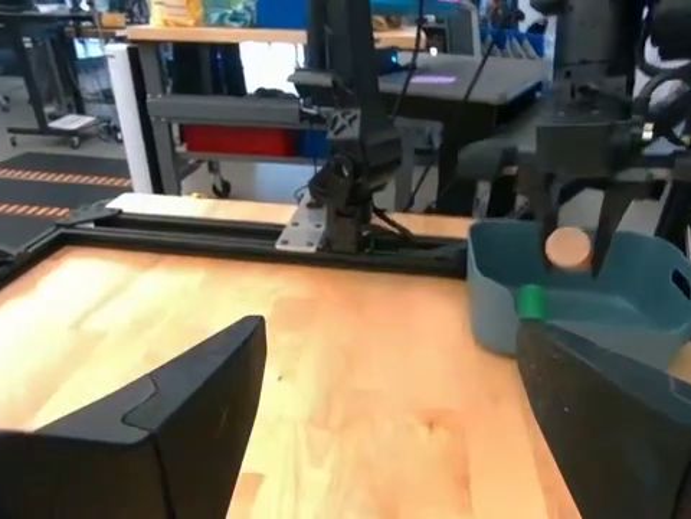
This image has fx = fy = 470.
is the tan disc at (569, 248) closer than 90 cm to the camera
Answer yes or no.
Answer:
yes
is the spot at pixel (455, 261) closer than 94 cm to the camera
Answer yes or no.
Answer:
yes
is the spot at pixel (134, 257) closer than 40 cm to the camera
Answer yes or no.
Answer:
no
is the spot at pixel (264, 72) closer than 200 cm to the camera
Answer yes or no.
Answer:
no
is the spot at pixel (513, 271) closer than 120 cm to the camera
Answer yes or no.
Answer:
yes
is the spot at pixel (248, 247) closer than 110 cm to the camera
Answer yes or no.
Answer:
yes
